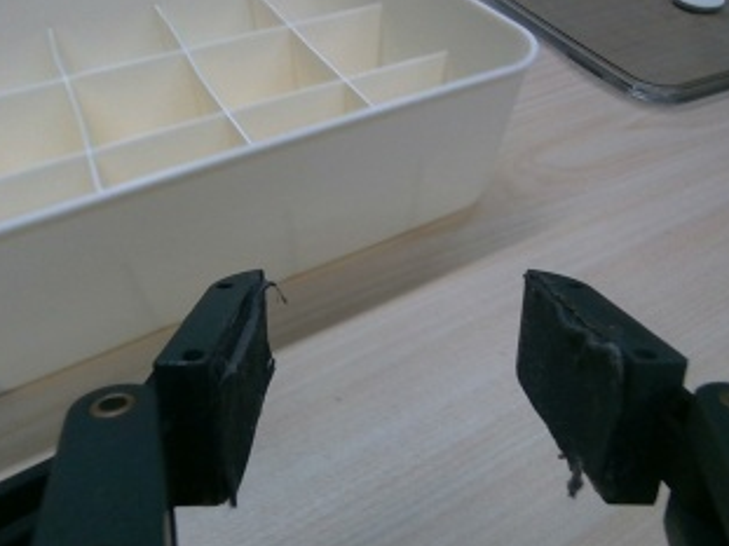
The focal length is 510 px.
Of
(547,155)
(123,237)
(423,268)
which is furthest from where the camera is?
(547,155)

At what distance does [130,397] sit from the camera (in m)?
0.068

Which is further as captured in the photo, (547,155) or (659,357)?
(547,155)

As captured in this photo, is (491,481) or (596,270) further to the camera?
(596,270)

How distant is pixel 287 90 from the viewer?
11.54 inches

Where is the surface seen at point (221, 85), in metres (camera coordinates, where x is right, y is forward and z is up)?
(-0.077, 0.273, 0.102)

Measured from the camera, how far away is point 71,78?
9.23 inches

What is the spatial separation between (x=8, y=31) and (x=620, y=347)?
32.2 cm

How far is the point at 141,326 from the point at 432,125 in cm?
13.1

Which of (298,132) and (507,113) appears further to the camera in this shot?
(507,113)

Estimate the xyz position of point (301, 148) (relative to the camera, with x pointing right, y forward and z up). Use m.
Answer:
(-0.020, 0.161, 0.039)

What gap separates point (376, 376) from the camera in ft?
0.625

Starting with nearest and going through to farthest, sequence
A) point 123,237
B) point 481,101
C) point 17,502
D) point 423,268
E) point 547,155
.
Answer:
point 17,502 < point 123,237 < point 481,101 < point 423,268 < point 547,155

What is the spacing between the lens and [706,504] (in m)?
0.063

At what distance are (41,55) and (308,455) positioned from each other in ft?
0.859

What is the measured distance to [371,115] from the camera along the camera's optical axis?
165 mm

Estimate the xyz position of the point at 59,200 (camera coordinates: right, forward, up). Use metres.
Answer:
(-0.125, 0.205, 0.030)

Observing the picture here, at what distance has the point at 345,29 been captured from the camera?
0.931 ft

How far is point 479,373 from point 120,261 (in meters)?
0.132

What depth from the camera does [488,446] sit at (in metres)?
0.175

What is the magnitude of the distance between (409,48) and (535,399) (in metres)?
0.235

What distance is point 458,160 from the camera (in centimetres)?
20.9
